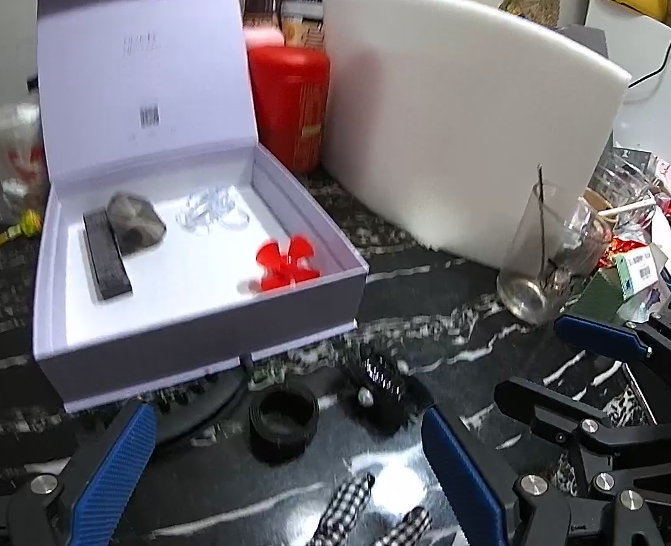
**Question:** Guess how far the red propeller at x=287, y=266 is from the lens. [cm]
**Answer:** 29.7 centimetres

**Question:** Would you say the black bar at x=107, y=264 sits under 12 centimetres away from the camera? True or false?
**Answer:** False

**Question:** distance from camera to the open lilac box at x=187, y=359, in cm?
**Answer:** 22.7 centimetres

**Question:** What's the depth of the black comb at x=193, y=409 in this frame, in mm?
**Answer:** 206 millimetres

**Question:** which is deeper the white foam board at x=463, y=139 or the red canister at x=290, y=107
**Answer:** The red canister

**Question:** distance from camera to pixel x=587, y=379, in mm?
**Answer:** 294 millimetres

